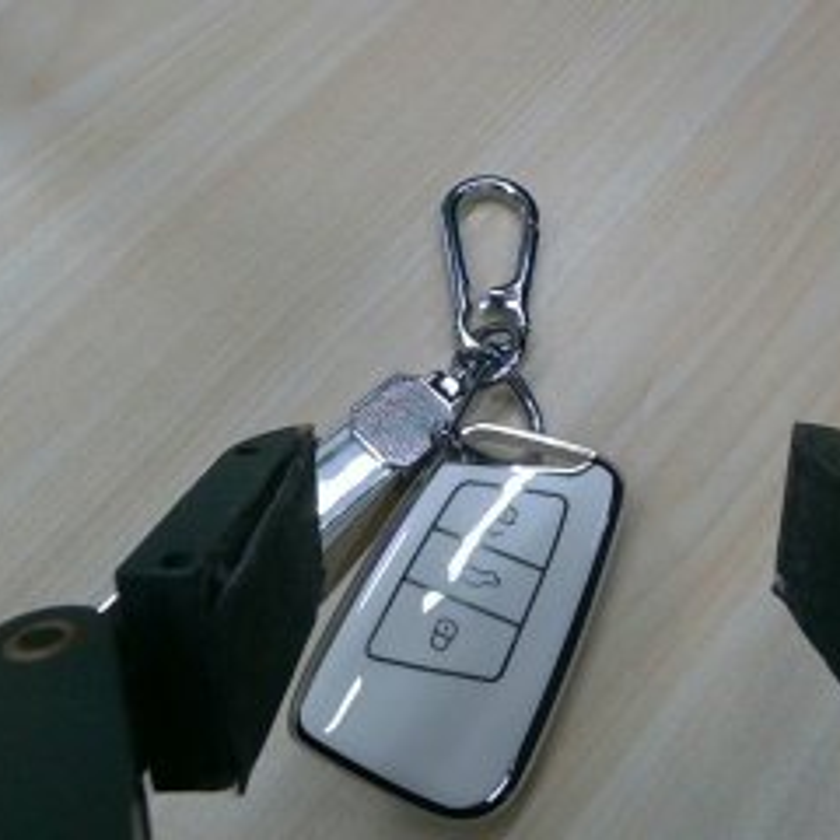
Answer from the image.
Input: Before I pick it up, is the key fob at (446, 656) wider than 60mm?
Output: no
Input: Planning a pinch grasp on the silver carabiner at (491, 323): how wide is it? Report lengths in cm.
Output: Best guess: 1.7cm.
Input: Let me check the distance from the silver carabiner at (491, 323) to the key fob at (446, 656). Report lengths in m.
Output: ~0.070m
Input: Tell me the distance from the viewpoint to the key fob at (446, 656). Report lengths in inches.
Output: It's about 5.0in away.
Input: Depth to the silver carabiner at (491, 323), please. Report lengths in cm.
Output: Estimated at 16.3cm.
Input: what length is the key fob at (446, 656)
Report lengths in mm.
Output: Around 68mm, longest side.
